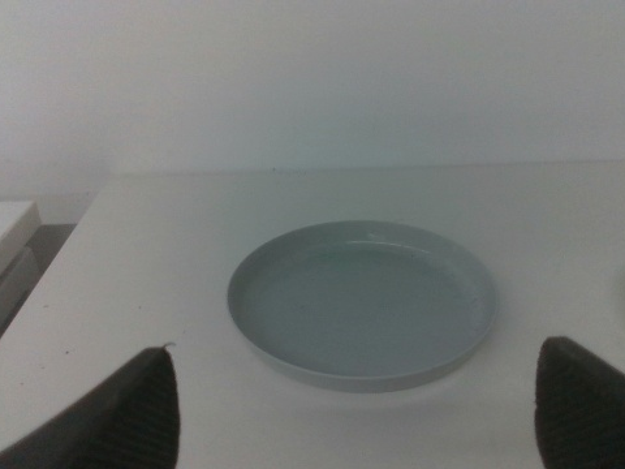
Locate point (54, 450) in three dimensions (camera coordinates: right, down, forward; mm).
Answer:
(-35, 29, 81)

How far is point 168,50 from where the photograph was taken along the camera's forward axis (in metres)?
0.566

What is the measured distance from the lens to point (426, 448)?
1.014ft

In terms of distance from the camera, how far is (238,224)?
53.1 cm

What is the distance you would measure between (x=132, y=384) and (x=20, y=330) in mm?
354

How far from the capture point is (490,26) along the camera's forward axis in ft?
1.842

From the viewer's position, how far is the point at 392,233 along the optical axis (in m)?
0.480

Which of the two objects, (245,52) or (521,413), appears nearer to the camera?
(521,413)

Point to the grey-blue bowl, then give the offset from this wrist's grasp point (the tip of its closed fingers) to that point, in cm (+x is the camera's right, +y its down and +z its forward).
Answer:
(362, 304), offset (2.6, 1.8, 29.8)

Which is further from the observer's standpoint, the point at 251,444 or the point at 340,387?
the point at 340,387

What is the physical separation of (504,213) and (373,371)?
24.8cm

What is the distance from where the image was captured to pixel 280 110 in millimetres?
598

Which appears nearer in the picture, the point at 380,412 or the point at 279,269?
the point at 380,412

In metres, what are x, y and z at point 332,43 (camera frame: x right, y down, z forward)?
(0.019, -0.183, 0.566)

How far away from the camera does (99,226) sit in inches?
21.22

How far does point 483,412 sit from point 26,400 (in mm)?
263

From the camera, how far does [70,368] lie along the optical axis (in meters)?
0.375

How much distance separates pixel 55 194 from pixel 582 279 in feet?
1.717
